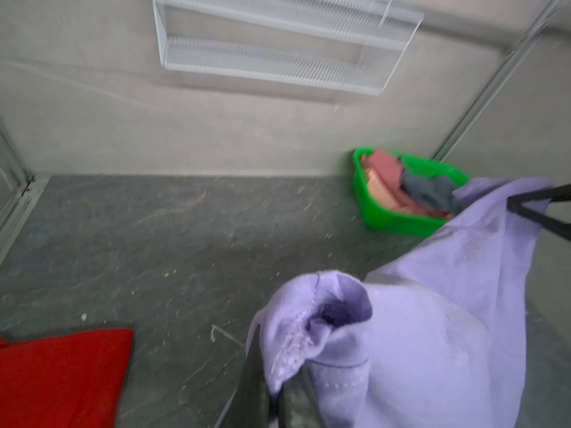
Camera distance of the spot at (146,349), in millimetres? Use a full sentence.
The spot at (146,349) sits 375 mm from the camera.
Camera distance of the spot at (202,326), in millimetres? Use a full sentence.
The spot at (202,326) sits 415 mm from the camera.
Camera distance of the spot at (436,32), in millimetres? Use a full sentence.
The spot at (436,32) sits 589 mm from the camera.
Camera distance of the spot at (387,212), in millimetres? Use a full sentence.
The spot at (387,212) sits 585 mm from the camera.
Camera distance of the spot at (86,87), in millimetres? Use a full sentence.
The spot at (86,87) sits 461 mm from the camera.
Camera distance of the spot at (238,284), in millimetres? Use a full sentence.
The spot at (238,284) sits 479 mm from the camera.
